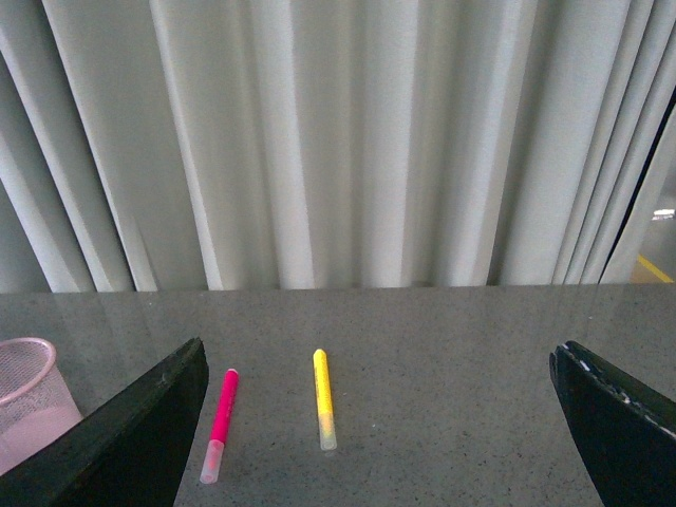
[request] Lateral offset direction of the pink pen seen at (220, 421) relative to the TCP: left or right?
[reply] Left.
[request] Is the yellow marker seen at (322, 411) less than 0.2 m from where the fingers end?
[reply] No.
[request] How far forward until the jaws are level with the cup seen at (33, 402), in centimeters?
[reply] 16 cm.
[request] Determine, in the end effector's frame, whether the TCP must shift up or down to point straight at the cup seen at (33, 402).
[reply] Down.
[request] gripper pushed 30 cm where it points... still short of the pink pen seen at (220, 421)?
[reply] No.
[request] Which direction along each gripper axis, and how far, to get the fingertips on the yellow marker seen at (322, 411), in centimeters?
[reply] Left: 3 cm, down: 29 cm, forward: 22 cm.
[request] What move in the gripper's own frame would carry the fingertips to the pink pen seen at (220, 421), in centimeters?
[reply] Left: 13 cm, down: 29 cm, forward: 21 cm.
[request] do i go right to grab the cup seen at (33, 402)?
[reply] No.
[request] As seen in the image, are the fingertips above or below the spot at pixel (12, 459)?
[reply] Above.
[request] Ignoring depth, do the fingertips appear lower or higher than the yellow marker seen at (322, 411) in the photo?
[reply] Higher.
